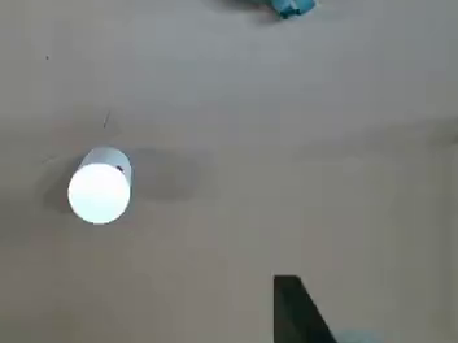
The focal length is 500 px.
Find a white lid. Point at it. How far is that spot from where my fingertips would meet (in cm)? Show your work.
Where the fingertips would meet: pixel (129, 279), depth ~ 15.6 cm
White lid: pixel (99, 189), depth ~ 47.2 cm
Forward = object depth - fingertip depth = 47.2 - 15.6 = 31.6 cm
Right of the fingertips ~ -4.6 cm
Down from the fingertips ~ 2.6 cm
Straight-line distance = sqrt(forward**2 + right**2 + down**2) = sqrt(31.6**2 + (-4.6)**2 + 2.6**2) = 32.0 cm
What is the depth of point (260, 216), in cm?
58.9
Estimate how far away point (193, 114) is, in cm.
58.0
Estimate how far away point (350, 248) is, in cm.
59.4
